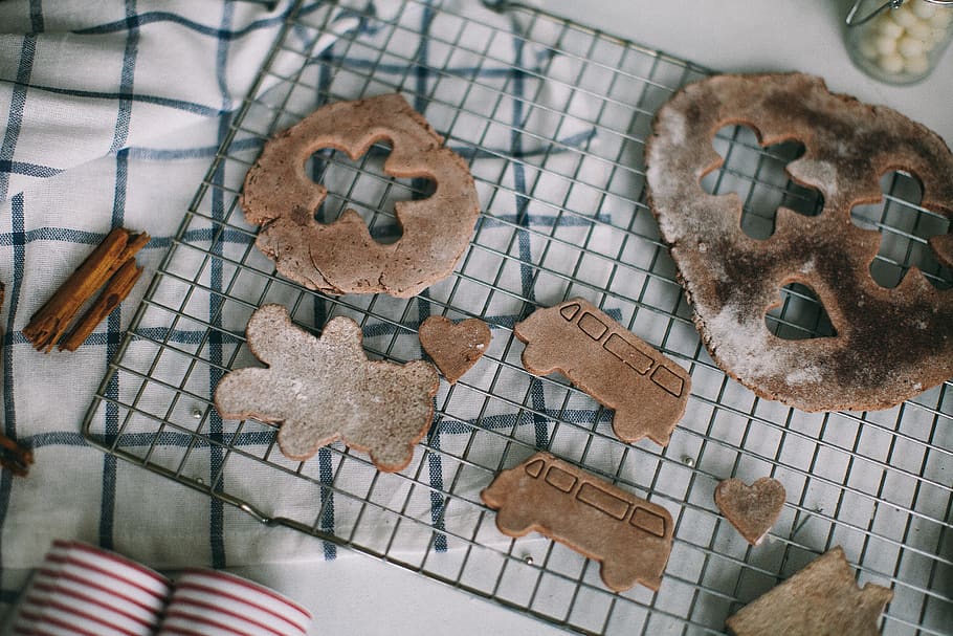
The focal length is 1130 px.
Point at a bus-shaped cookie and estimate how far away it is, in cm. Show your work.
Position in the image: (584, 518)
Edge pixels: (496, 476), (666, 557)
Span in pixels = √((666 - 496)² + (557 - 476)²) = 188 px
Physical span ≈ 8.9 cm
Distance from the camera = focal length · physical span / span in pixels = 1130 · 8.9 / 188 = 53.5 cm
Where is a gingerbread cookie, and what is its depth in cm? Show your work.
Position in the image: (350, 234)
Edge pixels: (243, 194), (478, 211)
Span in pixels = √((478 - 243)² + (211 - 194)²) = 236 px
Physical span ≈ 12.0 cm
Distance from the camera = focal length · physical span / span in pixels = 1130 · 12.0 / 236 = 57.5 cm
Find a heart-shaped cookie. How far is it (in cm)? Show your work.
Position in the image: (453, 344)
Edge pixels: (420, 338), (486, 348)
Span in pixels = √((486 - 420)² + (348 - 338)²) = 67 px
Physical span ≈ 3.3 cm
Distance from the camera = focal length · physical span / span in pixels = 1130 · 3.3 / 67 = 55.7 cm
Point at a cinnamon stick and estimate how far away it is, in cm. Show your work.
Position in the image: (82, 287)
Edge pixels: (30, 342), (132, 233)
Span in pixels = √((132 - 30)² + (342 - 233)²) = 149 px
Physical span ≈ 7.4 cm
Distance from the camera = focal length · physical span / span in pixels = 1130 · 7.4 / 149 = 56.1 cm
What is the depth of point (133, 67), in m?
0.593
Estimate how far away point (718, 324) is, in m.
0.561
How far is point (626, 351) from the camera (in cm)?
55.7
